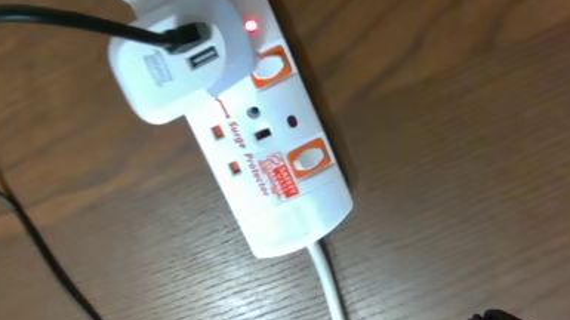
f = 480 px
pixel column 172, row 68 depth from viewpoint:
0.226m.
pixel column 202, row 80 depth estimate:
0.227m.
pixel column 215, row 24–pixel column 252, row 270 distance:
0.166m.
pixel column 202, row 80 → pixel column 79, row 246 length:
0.167m.
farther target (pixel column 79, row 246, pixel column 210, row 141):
Pixel column 79, row 246.
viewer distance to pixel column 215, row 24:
0.218m.
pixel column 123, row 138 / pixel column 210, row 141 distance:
0.065m.
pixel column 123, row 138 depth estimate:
0.294m.
